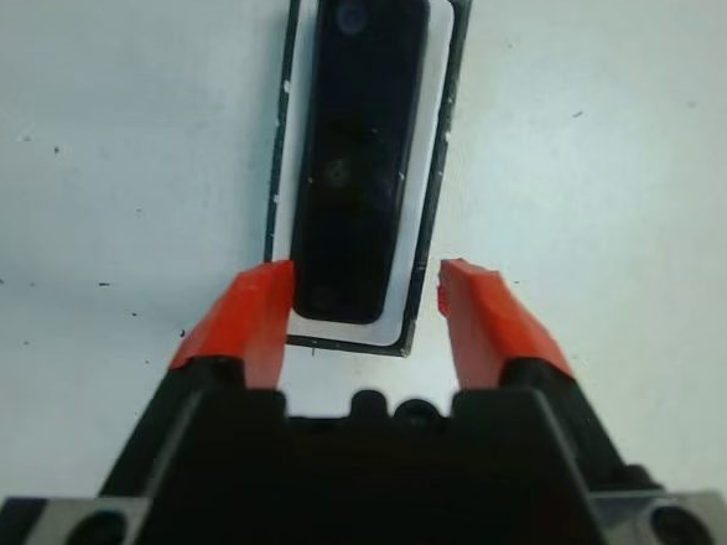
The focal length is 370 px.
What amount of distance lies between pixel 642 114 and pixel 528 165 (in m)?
0.044

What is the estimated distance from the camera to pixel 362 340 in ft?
0.406

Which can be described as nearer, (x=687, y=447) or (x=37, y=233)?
(x=37, y=233)

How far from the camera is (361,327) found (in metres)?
0.122

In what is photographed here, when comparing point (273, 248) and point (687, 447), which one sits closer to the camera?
point (273, 248)

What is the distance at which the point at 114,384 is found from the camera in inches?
5.17

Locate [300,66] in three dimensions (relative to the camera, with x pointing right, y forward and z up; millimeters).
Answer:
(-18, 111, 59)

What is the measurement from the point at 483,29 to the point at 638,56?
5.5 centimetres

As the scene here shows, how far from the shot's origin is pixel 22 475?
0.133m

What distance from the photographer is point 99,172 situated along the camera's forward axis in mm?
122

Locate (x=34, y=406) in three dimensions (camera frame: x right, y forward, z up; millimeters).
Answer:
(-121, 130, -49)

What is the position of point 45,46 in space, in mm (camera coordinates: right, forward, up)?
(-99, 117, 70)

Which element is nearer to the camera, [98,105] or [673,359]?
[98,105]

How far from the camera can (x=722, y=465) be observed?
0.156 m

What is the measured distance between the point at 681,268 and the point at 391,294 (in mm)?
115

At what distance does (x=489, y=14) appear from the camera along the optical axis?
124 mm

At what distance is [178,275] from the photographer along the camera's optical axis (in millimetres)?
128

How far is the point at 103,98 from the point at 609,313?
19.1 cm

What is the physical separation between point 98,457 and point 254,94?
5.65 inches

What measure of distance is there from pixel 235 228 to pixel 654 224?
15.1 centimetres

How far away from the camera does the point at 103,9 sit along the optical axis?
0.116 meters
